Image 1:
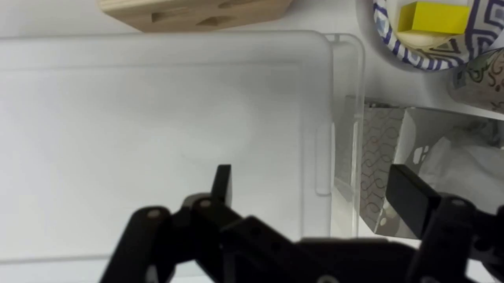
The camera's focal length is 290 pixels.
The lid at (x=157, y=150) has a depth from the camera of 22.3 cm.
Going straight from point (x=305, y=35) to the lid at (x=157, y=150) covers 14.0 cm.
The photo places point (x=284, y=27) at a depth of 32.2 cm.
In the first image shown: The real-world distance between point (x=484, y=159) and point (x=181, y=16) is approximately 25.7 cm.
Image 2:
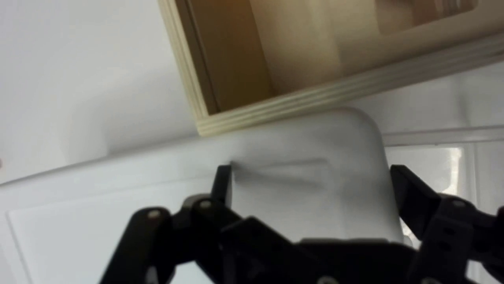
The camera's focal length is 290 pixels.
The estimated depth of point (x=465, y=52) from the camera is 10.9 cm.
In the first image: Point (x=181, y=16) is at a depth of 24.1 cm.
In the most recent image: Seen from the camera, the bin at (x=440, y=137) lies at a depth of 22.6 cm.
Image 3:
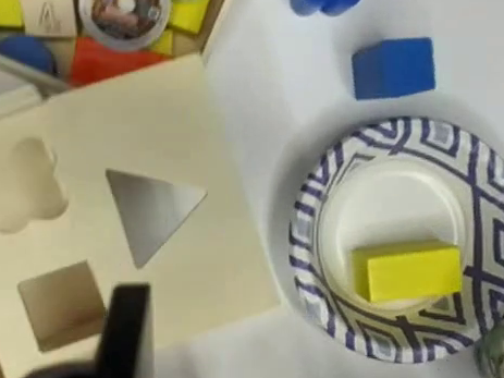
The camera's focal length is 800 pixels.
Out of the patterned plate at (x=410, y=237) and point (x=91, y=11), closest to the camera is point (x=91, y=11).
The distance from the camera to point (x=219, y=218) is 37.2 cm.
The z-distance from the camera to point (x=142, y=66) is 45.7 cm.
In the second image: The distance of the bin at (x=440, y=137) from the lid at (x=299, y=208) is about 14.7 cm.
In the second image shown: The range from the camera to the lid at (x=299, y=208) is 15.4 cm.
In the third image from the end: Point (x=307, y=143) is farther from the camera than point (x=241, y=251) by 14.1 cm.
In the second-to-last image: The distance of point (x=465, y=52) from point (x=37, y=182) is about 26.1 cm.
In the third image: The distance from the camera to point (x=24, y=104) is 35.1 cm.
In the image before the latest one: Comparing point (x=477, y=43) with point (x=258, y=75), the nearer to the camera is point (x=477, y=43).
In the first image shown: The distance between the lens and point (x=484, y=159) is 20.8 cm.
